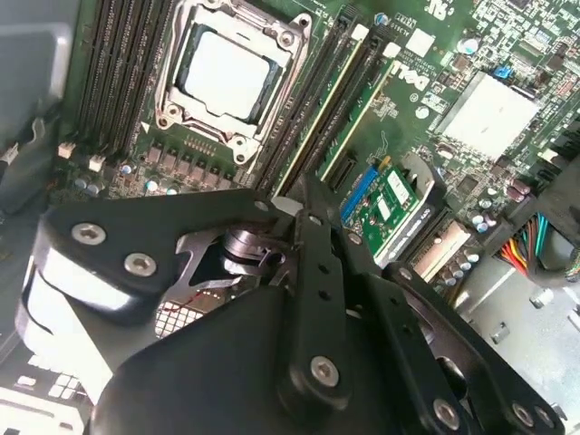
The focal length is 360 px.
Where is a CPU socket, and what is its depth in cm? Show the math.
Position in the image: (234, 59)
Endpoints: (162, 63), (289, 93)
Size in pixels = sqrt((289 - 162)**2 + (93 - 63)**2) = 130 px
Actual size ~ 7.9 cm
Distance = focal length * actual size / size in pixels = 360 * 7.9 / 130 = 21.9 cm
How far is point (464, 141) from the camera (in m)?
0.232
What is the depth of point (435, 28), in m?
0.207
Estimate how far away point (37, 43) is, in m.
0.190
